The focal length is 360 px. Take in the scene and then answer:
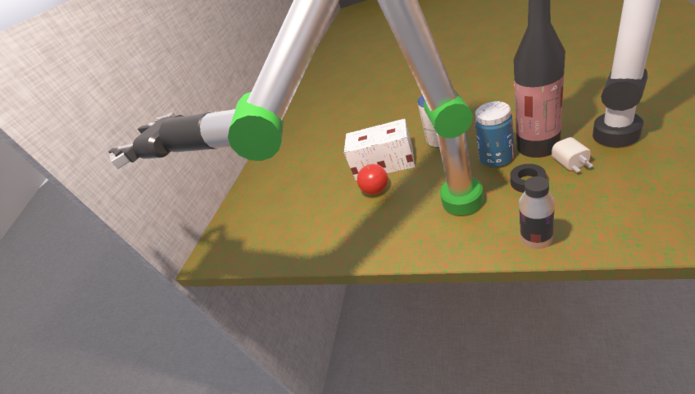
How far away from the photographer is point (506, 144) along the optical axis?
0.671 m

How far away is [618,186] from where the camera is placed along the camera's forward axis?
58.8cm

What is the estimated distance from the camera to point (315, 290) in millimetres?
1382

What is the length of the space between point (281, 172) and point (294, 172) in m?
0.043

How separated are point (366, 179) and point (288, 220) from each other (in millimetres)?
204

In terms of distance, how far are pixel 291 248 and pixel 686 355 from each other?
122.5 centimetres

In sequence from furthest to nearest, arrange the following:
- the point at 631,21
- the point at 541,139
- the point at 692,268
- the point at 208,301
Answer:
the point at 208,301 > the point at 541,139 > the point at 631,21 > the point at 692,268

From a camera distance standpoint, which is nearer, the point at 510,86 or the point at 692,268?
the point at 692,268

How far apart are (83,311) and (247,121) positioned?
2.433 metres

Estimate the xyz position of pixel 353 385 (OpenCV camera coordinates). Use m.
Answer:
(0.023, 0.690, 1.331)

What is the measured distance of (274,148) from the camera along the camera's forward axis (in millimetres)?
400

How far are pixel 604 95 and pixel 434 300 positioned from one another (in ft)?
3.442

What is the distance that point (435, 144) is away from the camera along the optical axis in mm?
809

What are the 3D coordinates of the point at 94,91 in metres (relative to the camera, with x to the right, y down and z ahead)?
(-0.461, -0.192, 0.662)

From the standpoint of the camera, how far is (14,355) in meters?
2.080

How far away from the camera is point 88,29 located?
662 millimetres

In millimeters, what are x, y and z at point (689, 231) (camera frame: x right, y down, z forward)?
(470, 48, 499)

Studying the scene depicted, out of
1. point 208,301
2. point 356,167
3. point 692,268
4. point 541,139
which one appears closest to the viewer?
point 692,268

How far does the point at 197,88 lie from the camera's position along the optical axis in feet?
2.976

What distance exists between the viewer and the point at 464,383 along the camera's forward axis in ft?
3.988

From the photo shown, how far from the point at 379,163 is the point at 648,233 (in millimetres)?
468

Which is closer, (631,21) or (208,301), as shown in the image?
(631,21)

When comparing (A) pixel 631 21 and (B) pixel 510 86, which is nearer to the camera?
(A) pixel 631 21
